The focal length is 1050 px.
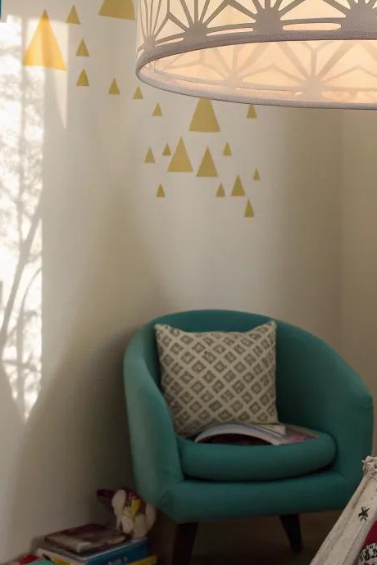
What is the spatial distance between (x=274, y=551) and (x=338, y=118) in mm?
1795

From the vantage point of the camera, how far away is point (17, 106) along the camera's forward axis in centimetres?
312

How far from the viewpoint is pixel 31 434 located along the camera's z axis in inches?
128

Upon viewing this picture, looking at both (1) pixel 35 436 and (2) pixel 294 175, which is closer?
(1) pixel 35 436

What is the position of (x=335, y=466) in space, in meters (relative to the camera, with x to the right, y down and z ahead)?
(0.45, 0.56, 3.23)

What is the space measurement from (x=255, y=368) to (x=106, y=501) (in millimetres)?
639

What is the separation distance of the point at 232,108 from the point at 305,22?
9.20ft

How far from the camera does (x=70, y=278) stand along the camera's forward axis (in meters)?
3.32

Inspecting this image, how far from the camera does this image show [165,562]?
3.42 metres

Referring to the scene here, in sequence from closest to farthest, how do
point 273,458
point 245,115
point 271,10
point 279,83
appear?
point 271,10 → point 279,83 → point 273,458 → point 245,115

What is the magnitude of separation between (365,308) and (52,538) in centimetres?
170

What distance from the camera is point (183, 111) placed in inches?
144

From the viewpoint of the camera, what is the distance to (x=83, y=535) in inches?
130

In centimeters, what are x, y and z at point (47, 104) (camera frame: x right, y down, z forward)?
(-43, -54, 320)

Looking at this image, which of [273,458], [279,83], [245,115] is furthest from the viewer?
[245,115]

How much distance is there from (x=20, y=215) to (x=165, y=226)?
2.08 ft

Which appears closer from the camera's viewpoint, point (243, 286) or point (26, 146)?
point (26, 146)

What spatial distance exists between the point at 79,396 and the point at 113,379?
15 cm

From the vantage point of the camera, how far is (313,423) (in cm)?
348

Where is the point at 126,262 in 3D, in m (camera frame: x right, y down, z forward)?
(-0.20, -0.07, 3.51)

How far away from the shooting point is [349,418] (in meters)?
3.26

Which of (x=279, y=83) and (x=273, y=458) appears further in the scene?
(x=273, y=458)

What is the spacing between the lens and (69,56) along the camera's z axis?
10.7 ft
